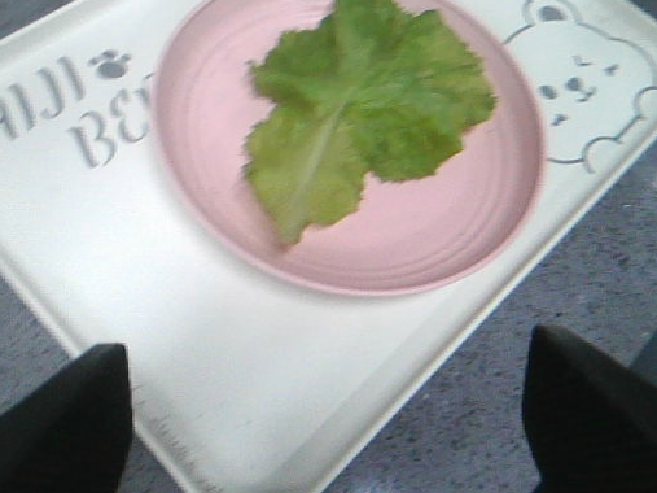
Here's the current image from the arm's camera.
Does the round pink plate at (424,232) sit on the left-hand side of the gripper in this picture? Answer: Nope.
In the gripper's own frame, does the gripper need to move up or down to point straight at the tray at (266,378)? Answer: Down.
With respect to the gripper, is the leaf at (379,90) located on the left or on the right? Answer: Right.
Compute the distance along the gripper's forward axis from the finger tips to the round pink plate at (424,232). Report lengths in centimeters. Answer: 19.6 cm.
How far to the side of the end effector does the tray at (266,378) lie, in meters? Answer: Left 0.023 m.
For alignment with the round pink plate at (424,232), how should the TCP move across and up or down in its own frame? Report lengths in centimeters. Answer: Right 5.3 cm / down 5.5 cm.
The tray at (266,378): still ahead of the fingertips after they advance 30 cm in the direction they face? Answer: Nope.
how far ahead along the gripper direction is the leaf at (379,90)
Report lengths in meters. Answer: 0.226 m.
